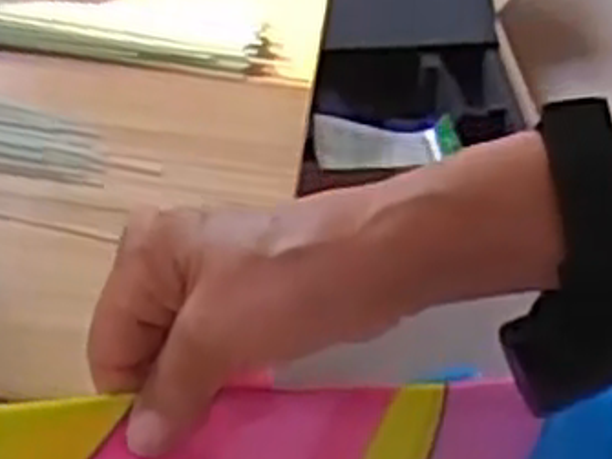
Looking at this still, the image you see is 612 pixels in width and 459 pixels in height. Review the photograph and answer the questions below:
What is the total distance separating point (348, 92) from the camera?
1.416 metres

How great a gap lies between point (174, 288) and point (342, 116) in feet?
3.293

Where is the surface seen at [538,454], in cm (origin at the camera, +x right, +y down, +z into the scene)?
(8.1, 7.9, 46.3)

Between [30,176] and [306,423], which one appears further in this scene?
[30,176]

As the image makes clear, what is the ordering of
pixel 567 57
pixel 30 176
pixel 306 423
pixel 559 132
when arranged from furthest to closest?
pixel 567 57 → pixel 30 176 → pixel 306 423 → pixel 559 132

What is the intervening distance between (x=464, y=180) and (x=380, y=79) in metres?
1.038

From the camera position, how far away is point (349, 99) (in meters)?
1.422

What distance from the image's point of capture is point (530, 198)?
0.404 meters

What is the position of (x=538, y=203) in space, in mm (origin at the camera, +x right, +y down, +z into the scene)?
(72, -8, 404)

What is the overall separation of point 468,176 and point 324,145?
0.988 metres

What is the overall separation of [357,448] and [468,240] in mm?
94

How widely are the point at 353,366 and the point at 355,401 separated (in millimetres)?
14

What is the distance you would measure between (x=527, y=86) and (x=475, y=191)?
113.4 cm

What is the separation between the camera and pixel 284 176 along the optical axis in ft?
2.167

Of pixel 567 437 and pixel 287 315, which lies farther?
pixel 567 437

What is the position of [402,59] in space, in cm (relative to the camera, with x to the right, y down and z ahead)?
(10.6, -18.7, 140.2)

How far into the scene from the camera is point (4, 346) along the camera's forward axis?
0.569 m

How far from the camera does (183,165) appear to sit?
25.94 inches

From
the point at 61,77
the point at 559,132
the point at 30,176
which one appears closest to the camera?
the point at 559,132

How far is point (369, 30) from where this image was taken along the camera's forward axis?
1695 millimetres

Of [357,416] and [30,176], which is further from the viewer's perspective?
[30,176]

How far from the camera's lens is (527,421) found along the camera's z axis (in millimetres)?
460

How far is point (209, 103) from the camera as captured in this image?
27.45 inches
